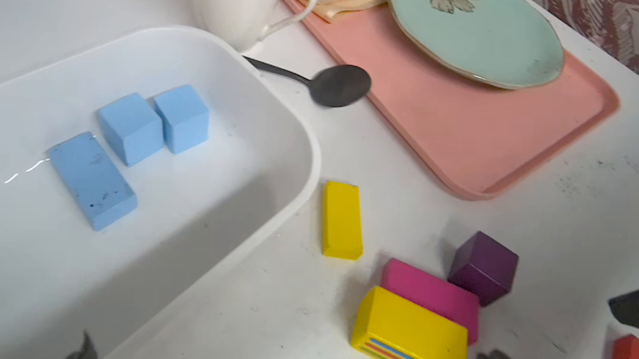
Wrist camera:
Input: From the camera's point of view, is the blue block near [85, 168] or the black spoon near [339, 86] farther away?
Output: the black spoon
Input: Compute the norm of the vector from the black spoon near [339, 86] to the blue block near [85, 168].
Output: about 20.7cm
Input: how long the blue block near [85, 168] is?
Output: about 6.3cm
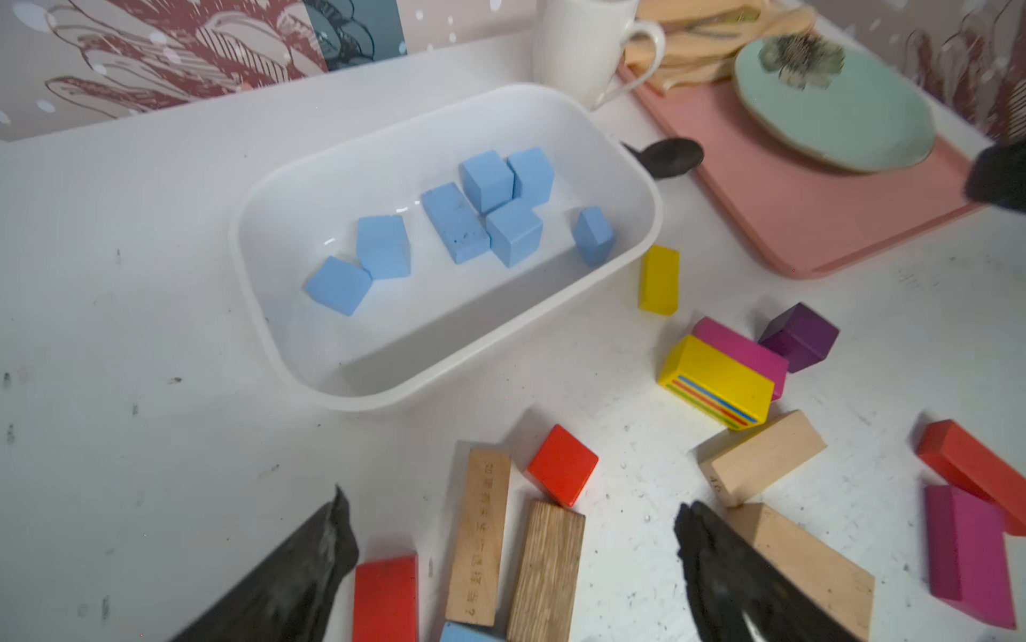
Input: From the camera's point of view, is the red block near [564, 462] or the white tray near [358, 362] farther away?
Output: the white tray
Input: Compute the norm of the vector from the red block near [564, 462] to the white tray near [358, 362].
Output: about 14.4cm
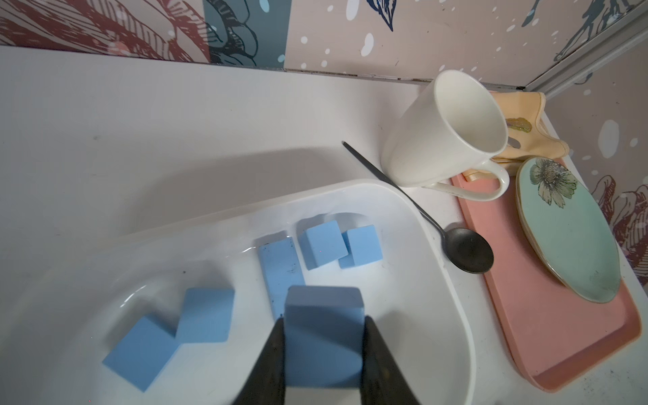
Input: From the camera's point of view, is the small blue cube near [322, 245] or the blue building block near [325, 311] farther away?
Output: the small blue cube
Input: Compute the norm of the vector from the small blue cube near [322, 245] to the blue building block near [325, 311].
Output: about 10.6cm
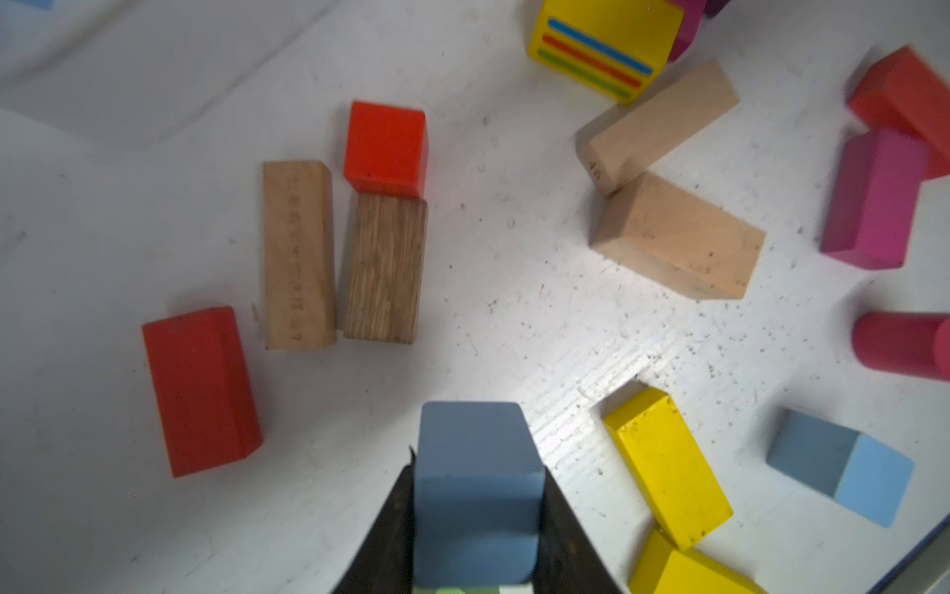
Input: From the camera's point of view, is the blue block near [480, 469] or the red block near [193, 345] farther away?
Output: the red block
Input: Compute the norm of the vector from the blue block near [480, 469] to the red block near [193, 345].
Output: about 13.1cm
